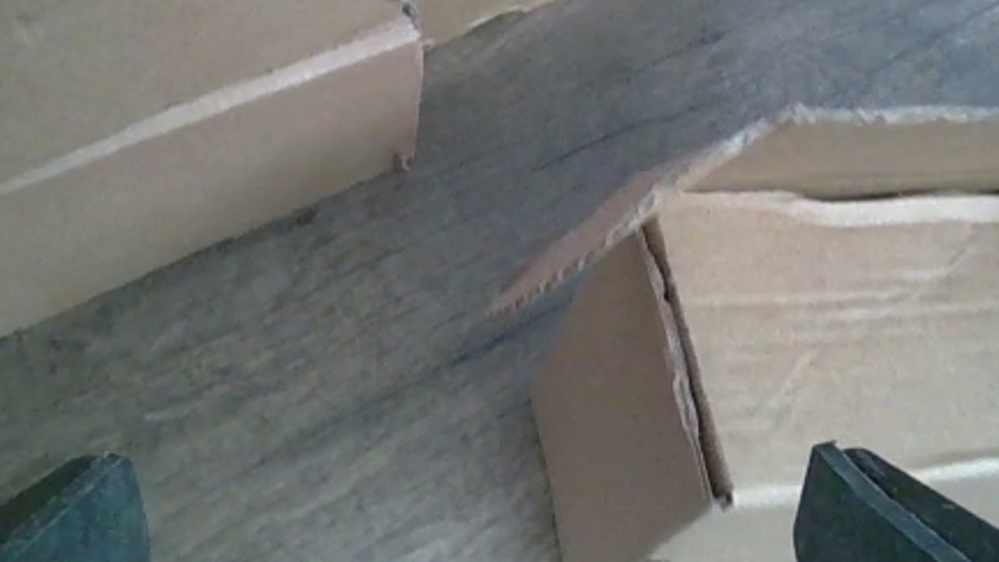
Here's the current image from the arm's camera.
left shift needed to align gripper with the cardboard lid at column 819, row 153?
No.
